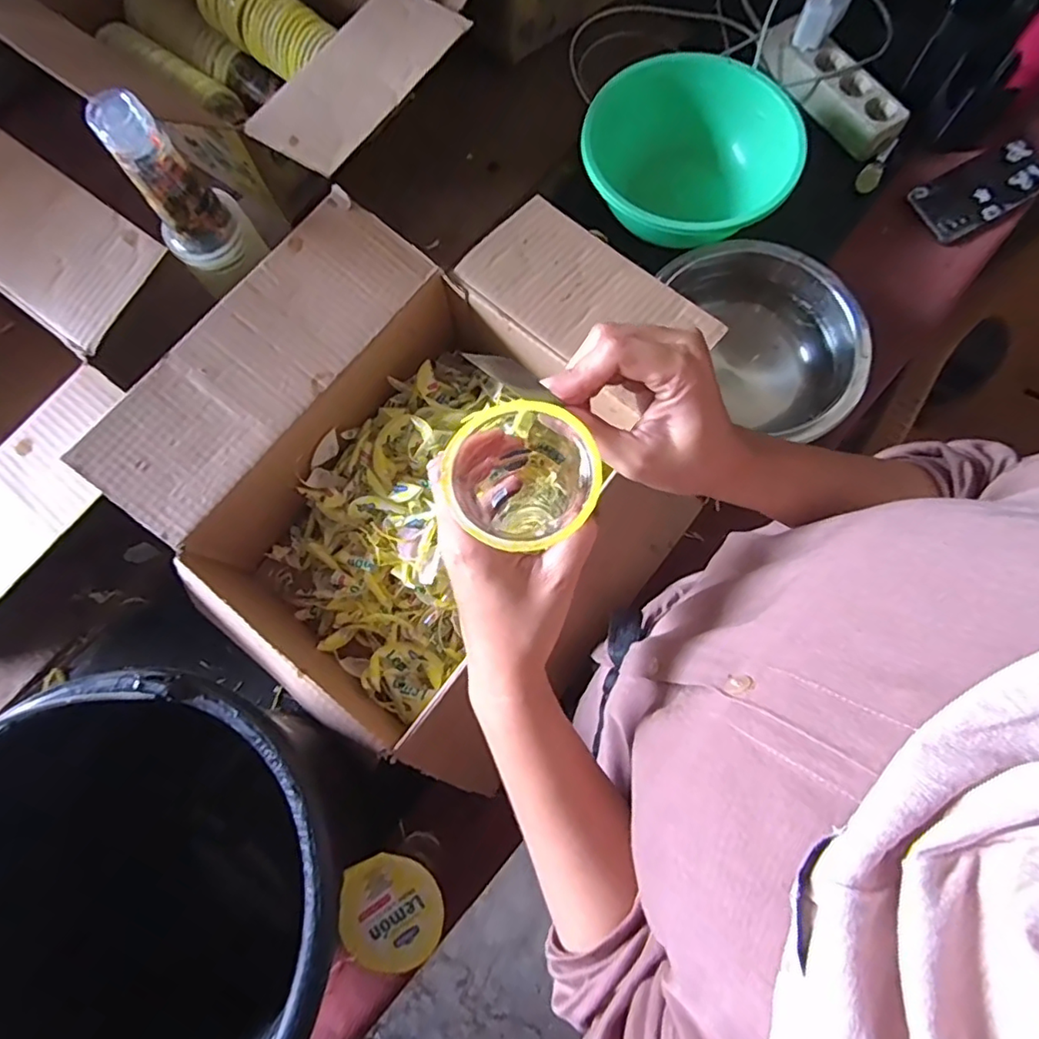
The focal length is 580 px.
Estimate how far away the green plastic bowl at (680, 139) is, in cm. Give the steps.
Opposite edges: (579, 150), (808, 150)
Real size ≈ 25.6 cm
Size in the image = 808 − 579 = 229 px
Distance from the camera = focal length × real size ÷ size in the image = 580 × 25.6 ÷ 229 = 64.8 cm
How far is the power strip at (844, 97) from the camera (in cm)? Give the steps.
Opposite edges: (772, 28), (891, 143)
Real size ≈ 20.0 cm
Size in the image = √((891 − 772)² + (143 − 28)²) = 165 px
Distance from the camera = focal length × real size ÷ size in the image = 580 × 20.0 ÷ 165 = 70.3 cm
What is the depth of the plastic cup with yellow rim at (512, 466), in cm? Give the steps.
Opposite edges: (439, 475), (603, 476)
Real size ≈ 8.8 cm
Size in the image = √((603 − 439)² + (476 − 475)²) = 164 px
Distance from the camera = focal length × real size ÷ size in the image = 580 × 8.8 ÷ 164 = 31.1 cm
